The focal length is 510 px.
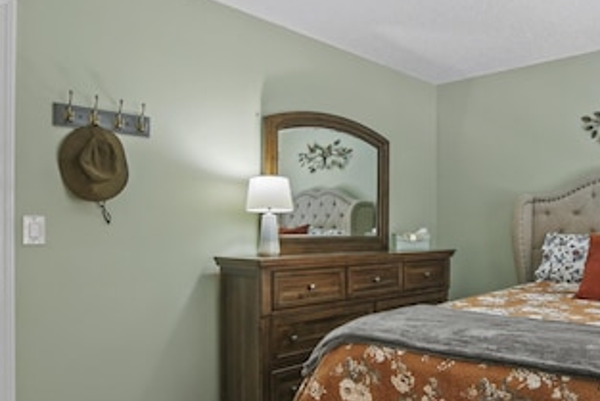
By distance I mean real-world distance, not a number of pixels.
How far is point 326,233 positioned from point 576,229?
5.74 feet

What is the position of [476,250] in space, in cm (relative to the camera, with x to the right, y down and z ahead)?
(147, 41, 403)

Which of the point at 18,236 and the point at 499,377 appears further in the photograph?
the point at 18,236

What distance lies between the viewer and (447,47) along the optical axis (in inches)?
140

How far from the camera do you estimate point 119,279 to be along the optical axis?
2.77 metres

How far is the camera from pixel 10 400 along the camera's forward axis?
2.45 metres

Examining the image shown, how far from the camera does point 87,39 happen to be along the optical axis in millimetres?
2740

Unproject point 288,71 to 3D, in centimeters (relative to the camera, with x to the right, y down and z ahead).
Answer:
(-4, -81, 343)

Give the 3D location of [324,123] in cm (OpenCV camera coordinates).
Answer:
(20, -51, 356)

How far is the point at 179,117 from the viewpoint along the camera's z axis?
9.81 ft

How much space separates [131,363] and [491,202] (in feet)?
9.04

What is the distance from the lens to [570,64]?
3.49 meters

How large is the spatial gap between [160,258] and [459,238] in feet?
7.91

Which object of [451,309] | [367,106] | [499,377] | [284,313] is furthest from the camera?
[367,106]

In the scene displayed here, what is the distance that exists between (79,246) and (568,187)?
303cm

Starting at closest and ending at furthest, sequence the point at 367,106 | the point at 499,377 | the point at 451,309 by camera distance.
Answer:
the point at 499,377 → the point at 451,309 → the point at 367,106

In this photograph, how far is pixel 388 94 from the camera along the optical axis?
404 cm

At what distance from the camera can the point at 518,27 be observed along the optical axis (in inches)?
123

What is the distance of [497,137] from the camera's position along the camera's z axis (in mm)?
3940

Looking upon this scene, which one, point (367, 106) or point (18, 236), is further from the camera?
point (367, 106)

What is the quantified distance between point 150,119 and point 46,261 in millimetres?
829

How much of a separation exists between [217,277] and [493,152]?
2353 mm

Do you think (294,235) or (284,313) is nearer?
(284,313)
